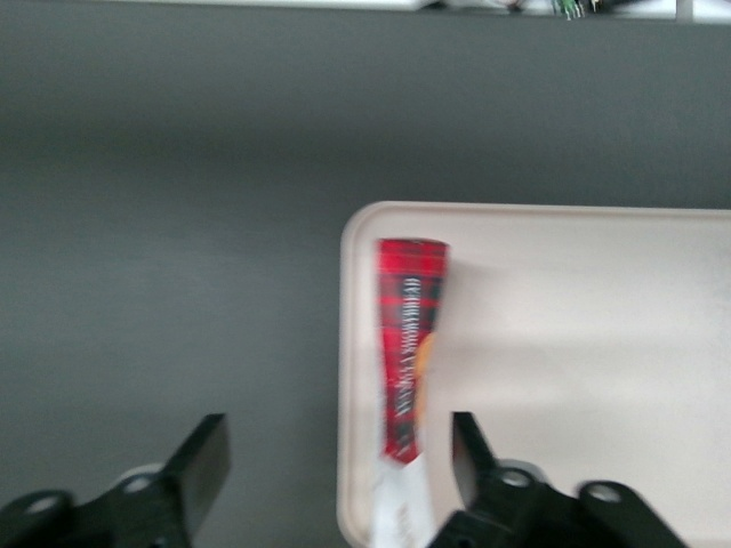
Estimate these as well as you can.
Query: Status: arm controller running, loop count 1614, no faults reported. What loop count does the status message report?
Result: The status message reports a loop count of 1614.
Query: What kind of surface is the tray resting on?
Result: It is resting on a plain, dark grey surface.
Query: How far from the camera would you say the surface at (x=38, y=461) is? (in centimetres) Number only.
Result: 32.5
Query: Can you tell how far the dark table at pixel (x=173, y=287) is from the camera? (in centimetres) Number only.
Result: 33.4
Query: Identify the one closer to the camera: the spot at pixel (x=407, y=343) or the tray at pixel (x=595, y=343).
Result: spot at pixel (x=407, y=343)
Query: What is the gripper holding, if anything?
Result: Nothing visible between its fingers
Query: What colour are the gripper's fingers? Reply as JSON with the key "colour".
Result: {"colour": "black"}
